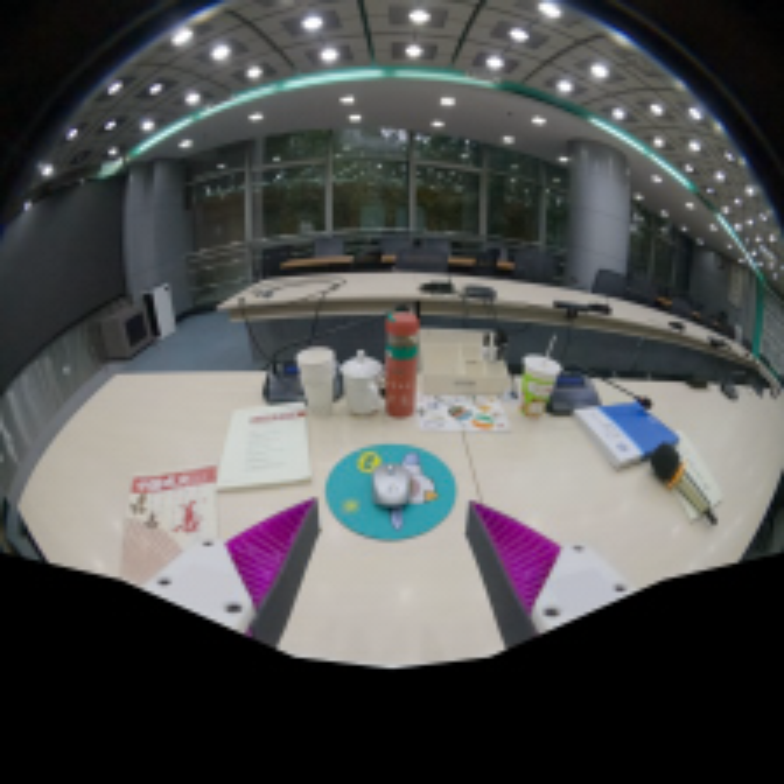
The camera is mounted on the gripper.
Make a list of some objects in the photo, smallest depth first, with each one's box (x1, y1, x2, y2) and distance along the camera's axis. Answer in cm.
1. red and white booklet: [119, 466, 217, 584], 39.9 cm
2. sticker sheet: [126, 466, 217, 550], 42.4 cm
3. white computer mouse: [371, 462, 410, 508], 46.8 cm
4. round teal mouse pad: [326, 444, 455, 542], 49.8 cm
5. white notebook: [217, 402, 312, 490], 57.1 cm
6. blue book: [574, 402, 679, 469], 57.1 cm
7. red thermos bottle: [385, 312, 420, 416], 58.7 cm
8. white paper cup: [298, 346, 336, 416], 60.9 cm
9. white paper cup: [522, 354, 564, 416], 60.9 cm
10. white teapot: [340, 350, 382, 413], 62.5 cm
11. sticker sheet: [416, 396, 511, 430], 70.5 cm
12. beige storage box: [420, 329, 511, 396], 78.1 cm

